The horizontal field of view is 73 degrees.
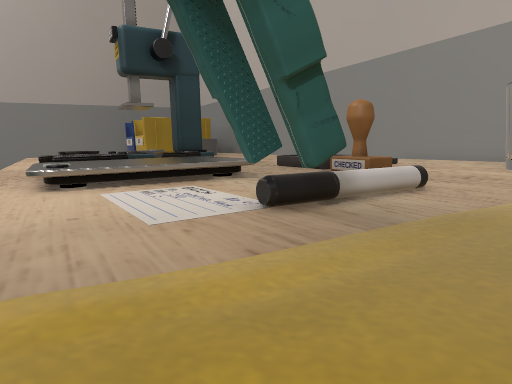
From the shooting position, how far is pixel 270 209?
190mm

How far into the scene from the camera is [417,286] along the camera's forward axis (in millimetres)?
77

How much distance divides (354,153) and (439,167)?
6.25 inches

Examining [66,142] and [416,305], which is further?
[66,142]

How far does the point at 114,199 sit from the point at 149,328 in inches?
7.54

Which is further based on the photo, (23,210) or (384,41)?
(384,41)

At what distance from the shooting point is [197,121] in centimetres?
81.6

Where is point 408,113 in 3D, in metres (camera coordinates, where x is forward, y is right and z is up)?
(0.655, 0.286, 0.147)

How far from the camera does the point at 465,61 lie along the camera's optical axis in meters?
0.558

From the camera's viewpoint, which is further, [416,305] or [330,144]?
[330,144]

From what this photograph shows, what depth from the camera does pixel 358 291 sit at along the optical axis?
75mm

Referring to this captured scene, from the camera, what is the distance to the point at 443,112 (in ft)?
1.958

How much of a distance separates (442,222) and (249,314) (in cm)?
9.6

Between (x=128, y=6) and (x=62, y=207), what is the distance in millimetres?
672

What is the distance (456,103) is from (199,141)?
1.731 ft

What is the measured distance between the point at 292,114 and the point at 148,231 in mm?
81

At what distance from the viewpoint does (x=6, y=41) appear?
123.7 centimetres

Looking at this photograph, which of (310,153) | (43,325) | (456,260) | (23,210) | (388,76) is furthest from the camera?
(388,76)

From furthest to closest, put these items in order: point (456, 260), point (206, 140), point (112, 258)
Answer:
point (206, 140) > point (112, 258) > point (456, 260)

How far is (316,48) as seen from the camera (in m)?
0.151

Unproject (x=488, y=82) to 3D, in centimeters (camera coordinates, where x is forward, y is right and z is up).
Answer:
(53.2, 35.5, 16.7)

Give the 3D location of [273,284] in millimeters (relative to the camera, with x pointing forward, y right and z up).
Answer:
(79, 4, -21)

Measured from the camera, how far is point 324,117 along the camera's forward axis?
0.164 meters
